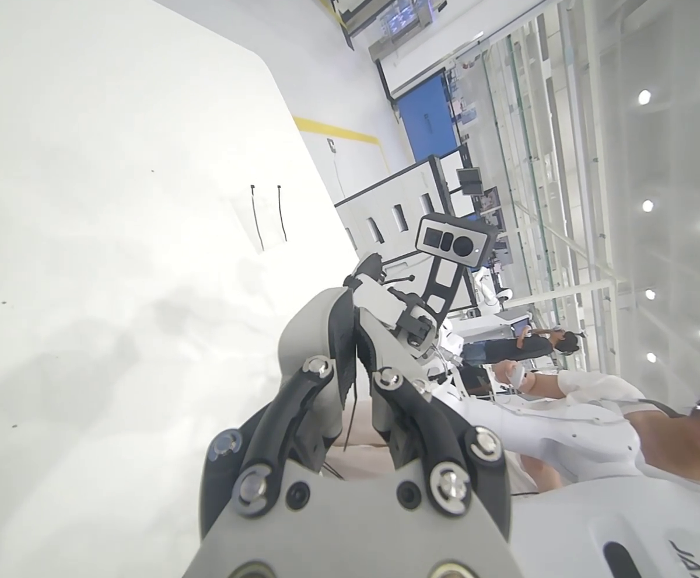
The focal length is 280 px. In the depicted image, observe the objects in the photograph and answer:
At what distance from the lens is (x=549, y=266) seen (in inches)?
174.89

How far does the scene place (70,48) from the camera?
0.923ft

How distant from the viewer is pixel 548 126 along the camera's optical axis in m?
3.846

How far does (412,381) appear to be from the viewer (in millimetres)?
90

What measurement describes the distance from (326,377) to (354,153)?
3.109 metres

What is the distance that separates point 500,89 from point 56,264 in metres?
5.371

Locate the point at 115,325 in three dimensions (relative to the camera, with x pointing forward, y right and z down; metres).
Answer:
(0.246, -0.220, 0.034)

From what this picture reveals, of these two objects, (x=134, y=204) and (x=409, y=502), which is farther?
(x=134, y=204)

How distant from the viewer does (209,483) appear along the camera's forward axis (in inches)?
2.52

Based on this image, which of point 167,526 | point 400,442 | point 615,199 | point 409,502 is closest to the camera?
point 409,502

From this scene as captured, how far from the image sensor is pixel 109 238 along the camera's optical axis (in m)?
0.264

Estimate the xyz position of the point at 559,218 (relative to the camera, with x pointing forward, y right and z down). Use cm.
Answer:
(421.8, 335.8, -112.3)

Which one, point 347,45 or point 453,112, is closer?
point 347,45

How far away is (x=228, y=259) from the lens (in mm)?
378

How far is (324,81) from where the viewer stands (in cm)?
263.4

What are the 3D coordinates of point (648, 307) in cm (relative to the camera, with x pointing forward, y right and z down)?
(341.6, 407.0, 24.7)

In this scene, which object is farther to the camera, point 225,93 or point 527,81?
point 527,81

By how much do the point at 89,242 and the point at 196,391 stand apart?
0.178 metres

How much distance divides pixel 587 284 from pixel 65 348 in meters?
5.296

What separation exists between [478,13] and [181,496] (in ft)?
17.819

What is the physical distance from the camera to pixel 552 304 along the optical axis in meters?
4.309

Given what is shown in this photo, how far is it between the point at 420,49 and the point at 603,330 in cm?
509.9

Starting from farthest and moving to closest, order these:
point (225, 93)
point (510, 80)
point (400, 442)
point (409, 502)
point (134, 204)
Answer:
point (510, 80) → point (225, 93) → point (134, 204) → point (400, 442) → point (409, 502)
